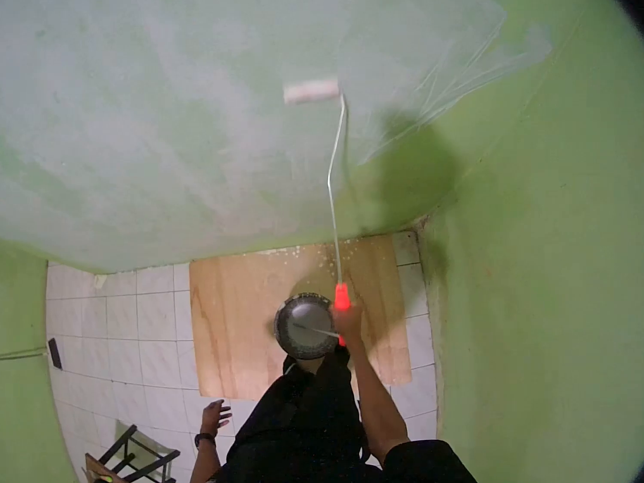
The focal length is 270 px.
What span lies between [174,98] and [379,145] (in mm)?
566

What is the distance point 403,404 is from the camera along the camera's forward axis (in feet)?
4.068

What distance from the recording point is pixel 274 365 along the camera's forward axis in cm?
133.0

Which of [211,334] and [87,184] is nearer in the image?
[87,184]

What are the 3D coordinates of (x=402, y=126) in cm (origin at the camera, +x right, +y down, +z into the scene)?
(22.3, -31.2, 65.6)

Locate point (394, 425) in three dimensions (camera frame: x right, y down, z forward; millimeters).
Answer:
(144, 335, 394)

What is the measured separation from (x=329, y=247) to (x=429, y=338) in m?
0.788

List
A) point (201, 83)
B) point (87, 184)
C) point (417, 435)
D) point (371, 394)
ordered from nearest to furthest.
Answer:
point (201, 83) < point (371, 394) < point (87, 184) < point (417, 435)

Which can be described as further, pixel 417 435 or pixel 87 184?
pixel 417 435

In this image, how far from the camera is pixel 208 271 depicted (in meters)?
1.481

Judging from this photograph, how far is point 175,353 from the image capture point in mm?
1311

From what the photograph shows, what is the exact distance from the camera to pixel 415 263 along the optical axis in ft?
4.901

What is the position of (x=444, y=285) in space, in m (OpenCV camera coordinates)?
(0.633, 0.219, 1.260)

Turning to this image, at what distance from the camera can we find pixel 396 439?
365 mm

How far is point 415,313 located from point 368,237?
0.531 meters

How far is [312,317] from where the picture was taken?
4.517 feet

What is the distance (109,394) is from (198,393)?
79.9 centimetres

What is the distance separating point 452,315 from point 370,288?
1.591ft

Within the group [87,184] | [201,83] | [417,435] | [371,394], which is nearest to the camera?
[201,83]

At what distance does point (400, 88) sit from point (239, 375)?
1503 millimetres

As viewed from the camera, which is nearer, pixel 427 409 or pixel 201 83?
pixel 201 83

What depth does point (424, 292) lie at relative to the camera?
4.770ft

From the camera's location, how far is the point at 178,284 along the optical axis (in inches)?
57.05
